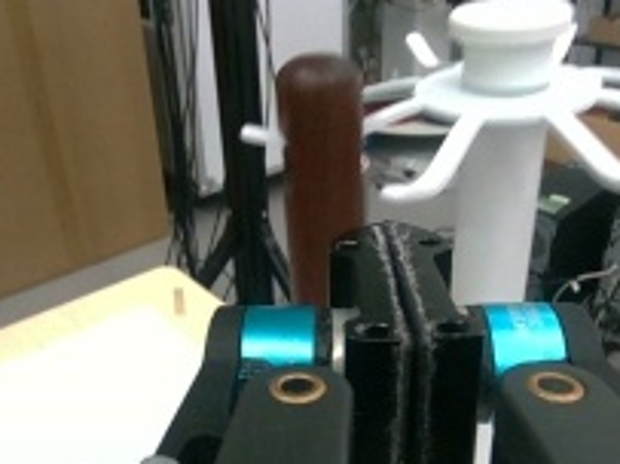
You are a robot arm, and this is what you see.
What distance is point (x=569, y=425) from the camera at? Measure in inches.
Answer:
around 2.5 inches
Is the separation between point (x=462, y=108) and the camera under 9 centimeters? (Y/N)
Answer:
N
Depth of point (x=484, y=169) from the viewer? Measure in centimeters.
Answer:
around 15.2 centimeters
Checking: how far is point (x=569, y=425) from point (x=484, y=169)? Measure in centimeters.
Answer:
around 9.6 centimeters
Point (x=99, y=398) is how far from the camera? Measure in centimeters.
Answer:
around 67.5 centimeters
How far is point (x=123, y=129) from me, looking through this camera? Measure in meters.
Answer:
around 2.185 meters
